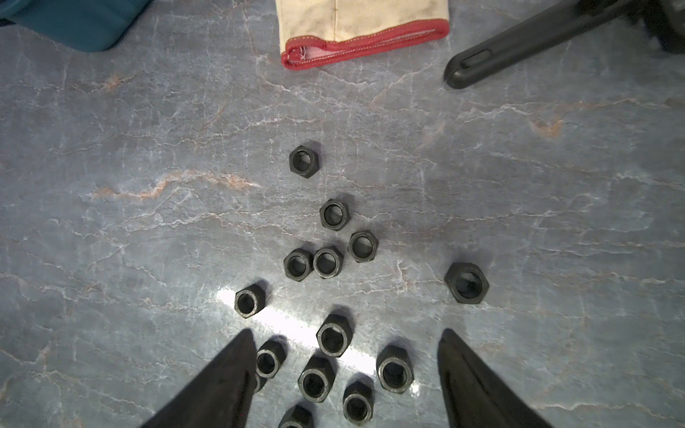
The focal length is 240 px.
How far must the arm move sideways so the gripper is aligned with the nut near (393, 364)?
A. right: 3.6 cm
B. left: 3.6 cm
A.
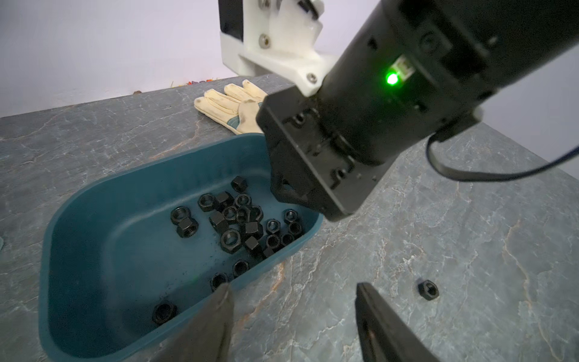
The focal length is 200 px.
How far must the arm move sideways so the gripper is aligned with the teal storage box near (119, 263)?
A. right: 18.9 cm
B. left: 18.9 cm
B.
